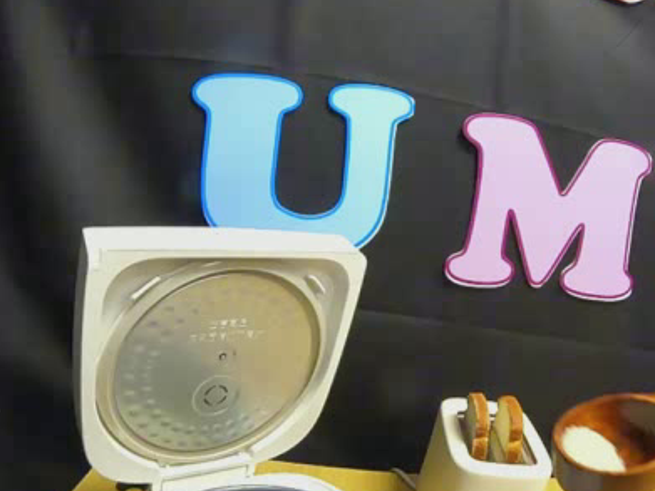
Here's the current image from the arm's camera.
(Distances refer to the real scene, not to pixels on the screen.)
**How far are the spot at pixel (111, 14) and the spot at pixel (278, 93) from each other?**
In the real scene, the spot at pixel (111, 14) and the spot at pixel (278, 93) are separated by 0.323 m, point to point.

**how far between the spot at pixel (14, 364) and the spot at pixel (464, 305)**
A straight line from the spot at pixel (14, 364) to the spot at pixel (464, 305) would be 0.774 m long.

**Say the depth of the spot at pixel (340, 25).**
From the lens, the spot at pixel (340, 25) is about 0.805 m away.

